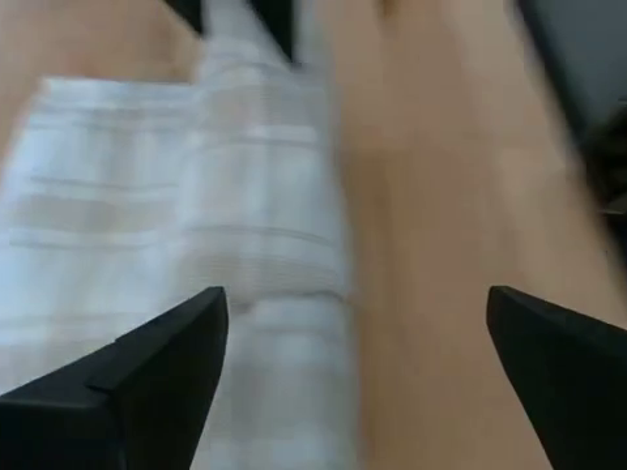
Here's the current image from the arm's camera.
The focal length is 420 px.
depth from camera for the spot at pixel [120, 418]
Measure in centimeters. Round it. 6 centimeters.
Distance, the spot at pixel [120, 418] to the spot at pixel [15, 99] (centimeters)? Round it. About 29 centimeters apart.
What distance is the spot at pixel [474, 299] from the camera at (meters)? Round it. It's roughly 0.21 meters from the lens.
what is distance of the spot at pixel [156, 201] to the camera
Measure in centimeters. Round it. 23 centimeters from the camera.
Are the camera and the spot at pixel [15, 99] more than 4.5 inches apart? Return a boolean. True
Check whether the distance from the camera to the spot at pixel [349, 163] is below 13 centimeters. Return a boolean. False
